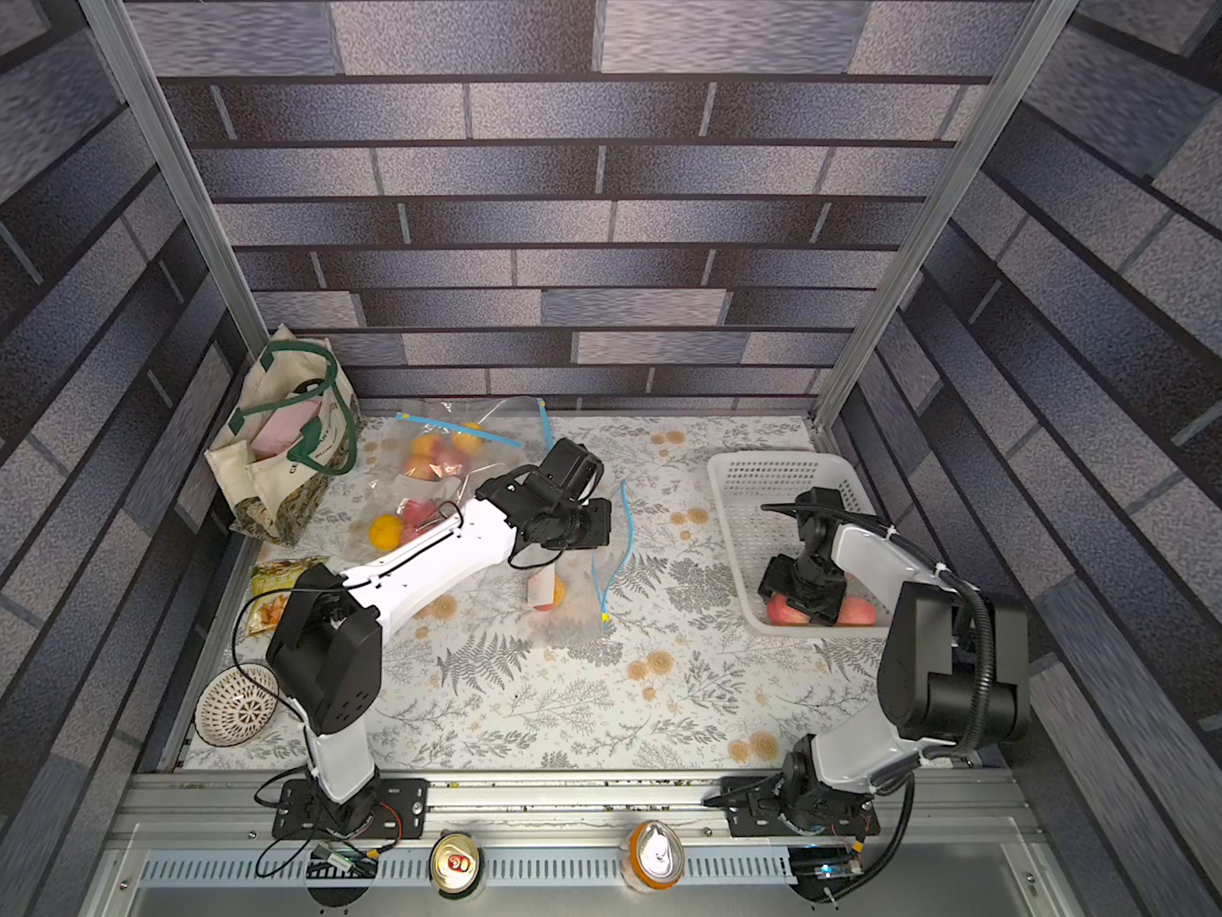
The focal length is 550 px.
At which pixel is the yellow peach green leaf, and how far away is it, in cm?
(467, 441), 110.1 cm
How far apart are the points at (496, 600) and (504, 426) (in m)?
0.413
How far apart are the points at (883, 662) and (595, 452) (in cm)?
71.5
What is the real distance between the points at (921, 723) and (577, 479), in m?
0.393
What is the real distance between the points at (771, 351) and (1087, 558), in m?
0.623
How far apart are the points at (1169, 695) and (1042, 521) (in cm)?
22.3
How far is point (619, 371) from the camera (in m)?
1.200
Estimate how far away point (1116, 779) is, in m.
0.643
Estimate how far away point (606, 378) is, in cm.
121.2
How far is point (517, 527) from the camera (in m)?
0.582
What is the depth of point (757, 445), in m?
1.186
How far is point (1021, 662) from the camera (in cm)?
46.3
